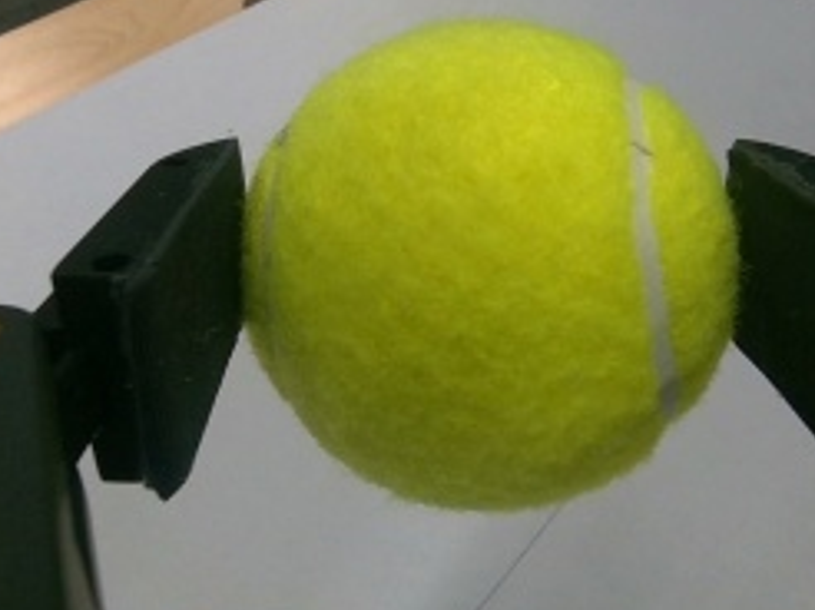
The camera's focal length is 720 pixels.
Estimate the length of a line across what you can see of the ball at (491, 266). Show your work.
Physical span ≈ 5.3 cm
Edges: (491, 21), (491, 508)
Span in the image = 508 - 21 = 487 px
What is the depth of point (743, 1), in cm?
46.5
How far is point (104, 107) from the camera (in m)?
0.352
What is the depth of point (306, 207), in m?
0.073
